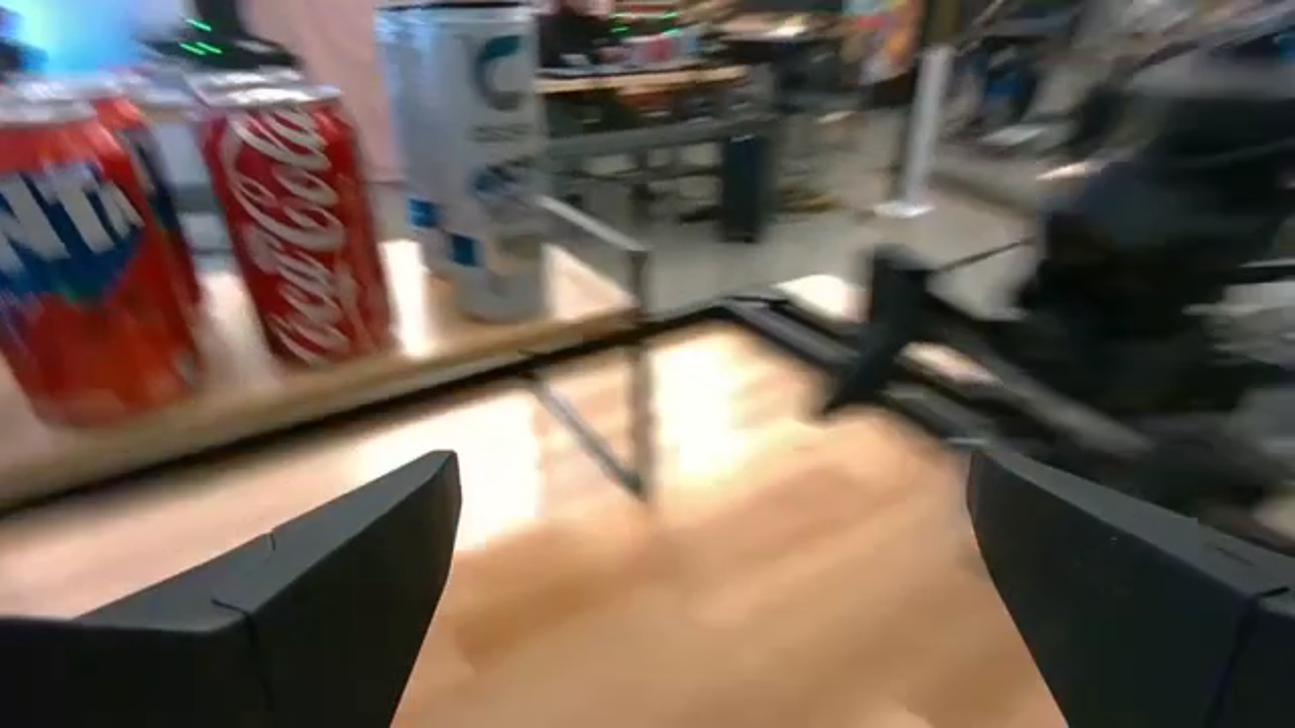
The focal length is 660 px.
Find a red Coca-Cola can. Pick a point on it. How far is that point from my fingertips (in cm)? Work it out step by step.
Where the fingertips would meet: at (712, 484), depth ≈ 11.0 cm
Red Coca-Cola can: at (276, 132), depth ≈ 26.6 cm
Ahead = object depth − fingertip depth = 26.6 − 11.0 = 15.6 cm
Right of the fingertips ≈ -16.4 cm
Down from the fingertips ≈ -11.6 cm
Distance = √(ahead² + right² + down²) = √(15.6² + (-16.4)² + (-11.6)²) = 25.4 cm
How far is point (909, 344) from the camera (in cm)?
30.4
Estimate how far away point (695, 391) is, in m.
0.589
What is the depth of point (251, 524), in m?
0.439
